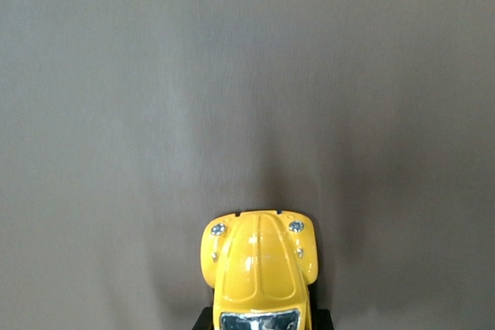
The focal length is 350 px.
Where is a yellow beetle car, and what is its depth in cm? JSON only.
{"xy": [260, 266], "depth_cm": 12.5}
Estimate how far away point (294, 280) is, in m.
0.126
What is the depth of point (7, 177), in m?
0.146
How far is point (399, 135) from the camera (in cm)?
14.6
